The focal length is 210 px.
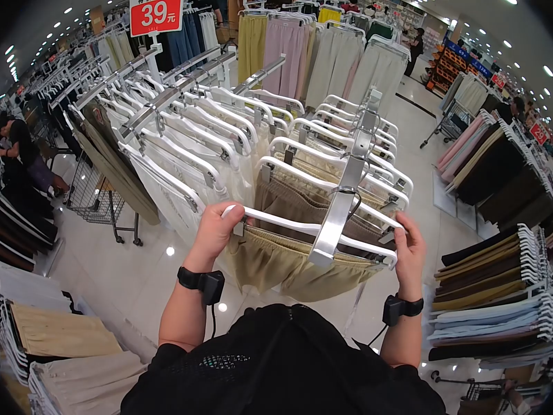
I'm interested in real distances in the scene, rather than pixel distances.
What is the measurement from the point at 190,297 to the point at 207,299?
35mm

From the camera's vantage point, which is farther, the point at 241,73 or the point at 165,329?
the point at 241,73

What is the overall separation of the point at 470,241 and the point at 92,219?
12.013 ft

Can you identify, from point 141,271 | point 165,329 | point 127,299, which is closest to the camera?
point 165,329

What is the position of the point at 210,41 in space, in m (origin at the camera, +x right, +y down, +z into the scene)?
(-0.902, -2.269, 2.127)

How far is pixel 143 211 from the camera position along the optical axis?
3.815ft

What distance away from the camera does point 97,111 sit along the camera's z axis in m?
0.676

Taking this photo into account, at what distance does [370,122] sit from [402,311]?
0.385 meters

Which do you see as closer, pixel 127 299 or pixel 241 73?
pixel 127 299

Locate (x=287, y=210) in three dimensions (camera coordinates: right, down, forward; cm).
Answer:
(2.7, 0.7, 53.2)

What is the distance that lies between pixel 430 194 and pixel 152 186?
256.4cm

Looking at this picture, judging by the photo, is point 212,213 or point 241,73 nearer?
point 212,213

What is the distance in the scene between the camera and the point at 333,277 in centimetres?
53.8

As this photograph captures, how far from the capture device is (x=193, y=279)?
0.357 metres

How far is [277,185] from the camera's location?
47.9cm

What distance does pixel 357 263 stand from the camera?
0.404m

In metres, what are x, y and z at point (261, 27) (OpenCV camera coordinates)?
(-0.145, -1.682, 1.445)

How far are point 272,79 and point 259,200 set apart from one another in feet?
5.690

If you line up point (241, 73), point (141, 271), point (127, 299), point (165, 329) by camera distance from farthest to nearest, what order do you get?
point (241, 73) → point (141, 271) → point (127, 299) → point (165, 329)

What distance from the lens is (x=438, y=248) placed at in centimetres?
166.5

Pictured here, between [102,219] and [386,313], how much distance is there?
62.64 inches

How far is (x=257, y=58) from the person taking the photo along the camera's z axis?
1.784 meters

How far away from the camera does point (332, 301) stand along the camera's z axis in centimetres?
155.7
